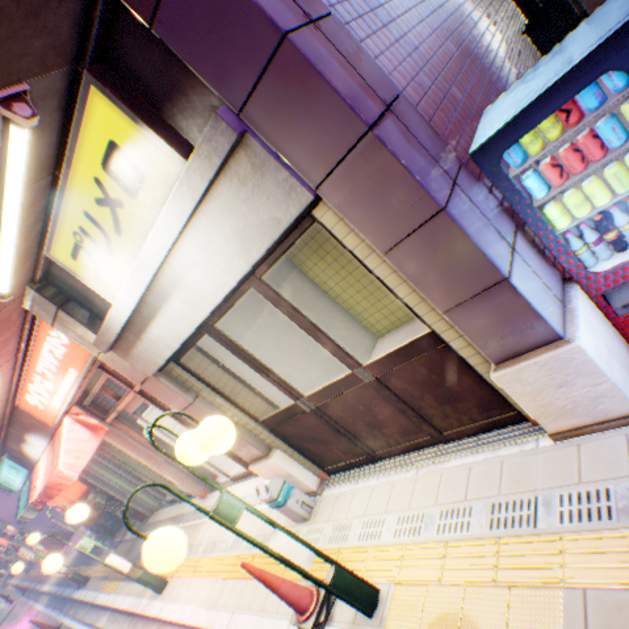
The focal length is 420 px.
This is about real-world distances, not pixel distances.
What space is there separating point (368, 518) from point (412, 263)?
304cm

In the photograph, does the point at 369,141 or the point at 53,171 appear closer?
the point at 369,141

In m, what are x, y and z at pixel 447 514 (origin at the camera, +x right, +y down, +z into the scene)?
(1.17, 1.75, 3.52)

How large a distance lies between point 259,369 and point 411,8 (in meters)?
3.75

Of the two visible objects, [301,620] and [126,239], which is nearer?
[126,239]

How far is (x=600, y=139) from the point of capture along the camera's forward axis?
8.04ft

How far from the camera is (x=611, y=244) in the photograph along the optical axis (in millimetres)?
2765

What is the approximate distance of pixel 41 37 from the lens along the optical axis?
7.92 feet

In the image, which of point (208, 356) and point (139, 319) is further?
point (208, 356)

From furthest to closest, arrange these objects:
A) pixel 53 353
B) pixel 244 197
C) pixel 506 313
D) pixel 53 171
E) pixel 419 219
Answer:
pixel 53 353 > pixel 53 171 > pixel 244 197 > pixel 506 313 > pixel 419 219

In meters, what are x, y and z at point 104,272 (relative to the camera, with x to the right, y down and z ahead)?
(-1.90, -0.38, 4.10)

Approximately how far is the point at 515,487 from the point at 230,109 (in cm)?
333

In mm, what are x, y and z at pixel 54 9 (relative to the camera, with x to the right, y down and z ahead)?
(-1304, -1546, 2349)

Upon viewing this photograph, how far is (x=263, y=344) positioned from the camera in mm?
6283

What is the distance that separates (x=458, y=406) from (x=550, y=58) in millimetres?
2720

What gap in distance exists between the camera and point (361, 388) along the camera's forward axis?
4070mm

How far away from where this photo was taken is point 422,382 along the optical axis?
3658mm

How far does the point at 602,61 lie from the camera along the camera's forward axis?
2.07 metres

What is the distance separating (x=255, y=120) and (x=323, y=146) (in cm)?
42

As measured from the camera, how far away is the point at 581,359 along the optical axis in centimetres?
255

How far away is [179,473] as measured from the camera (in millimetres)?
9298

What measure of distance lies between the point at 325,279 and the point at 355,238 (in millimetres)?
4446

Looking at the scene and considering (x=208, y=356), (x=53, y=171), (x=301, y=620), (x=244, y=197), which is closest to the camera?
(x=244, y=197)
